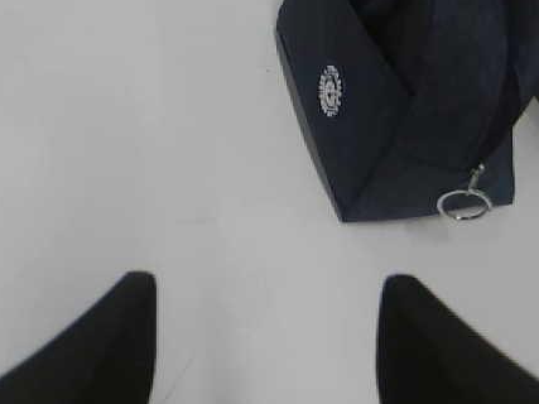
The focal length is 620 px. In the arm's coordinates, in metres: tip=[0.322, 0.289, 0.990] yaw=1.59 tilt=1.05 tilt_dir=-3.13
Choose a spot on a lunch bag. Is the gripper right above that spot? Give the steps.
Lunch bag: at (419, 43)
Where the gripper would land: below the picture
Error right in the picture ≈ 0.078 m
Error up in the picture ≈ 0.182 m
Picture right, in the arm's axes = (cos(yaw), sin(yaw)) = (cos(1.59), sin(1.59)) = (-0.019, 1.000)
Picture up, in the arm's axes = (-sin(yaw), cos(yaw)) = (-1.000, -0.019)
Move = error right × picture right + error up × picture up = 0.078 × (-0.019, 1.000) + 0.182 × (-1.000, -0.019) = (-0.183, 0.075) m
Target = tip + move = (0.322, 0.289) + (-0.183, 0.075) = (0.139, 0.364) m
Distance to move = √((-0.183)² + 0.075²) = 0.198 m
Lined up (within 0.02 m)? 0.198 ≥ 0.02, so no
